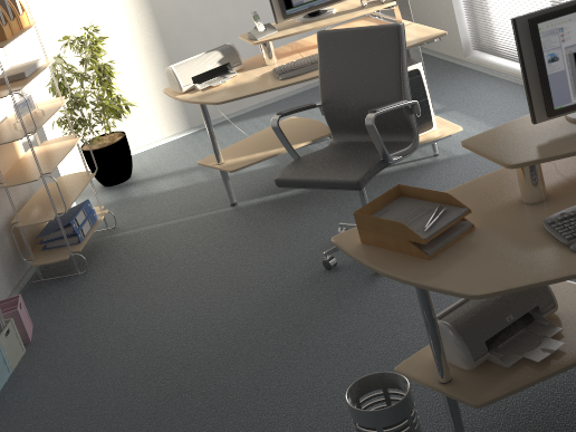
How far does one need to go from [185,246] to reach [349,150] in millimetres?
1265

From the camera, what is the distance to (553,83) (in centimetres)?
333

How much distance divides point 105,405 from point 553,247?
7.04 feet

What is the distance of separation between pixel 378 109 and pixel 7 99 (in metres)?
2.61

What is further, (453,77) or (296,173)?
(453,77)

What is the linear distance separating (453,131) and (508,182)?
7.41 feet

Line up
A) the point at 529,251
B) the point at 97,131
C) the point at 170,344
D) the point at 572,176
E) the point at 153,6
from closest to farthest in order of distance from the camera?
the point at 529,251 → the point at 572,176 → the point at 170,344 → the point at 97,131 → the point at 153,6

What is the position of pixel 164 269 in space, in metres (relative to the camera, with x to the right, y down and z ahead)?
(-0.67, 0.29, 5.40)

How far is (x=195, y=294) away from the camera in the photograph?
503cm

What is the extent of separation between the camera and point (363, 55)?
15.6 ft

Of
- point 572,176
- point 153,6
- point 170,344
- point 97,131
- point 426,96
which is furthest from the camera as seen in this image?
point 153,6

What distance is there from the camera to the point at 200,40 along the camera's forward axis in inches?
289

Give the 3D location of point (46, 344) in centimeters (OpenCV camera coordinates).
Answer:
(-121, 64, 497)

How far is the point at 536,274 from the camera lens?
115 inches

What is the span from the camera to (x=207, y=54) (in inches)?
230

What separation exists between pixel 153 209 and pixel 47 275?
2.78 feet

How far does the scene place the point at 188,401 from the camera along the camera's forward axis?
417 centimetres

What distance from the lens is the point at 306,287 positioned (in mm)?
4796

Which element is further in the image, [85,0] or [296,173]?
[85,0]

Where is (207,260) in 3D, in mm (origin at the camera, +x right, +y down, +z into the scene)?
(-438, 240, 5360)

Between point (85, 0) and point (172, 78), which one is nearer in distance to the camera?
point (172, 78)

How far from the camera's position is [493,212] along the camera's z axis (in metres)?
3.34

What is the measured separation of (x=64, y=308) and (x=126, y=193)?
153 centimetres
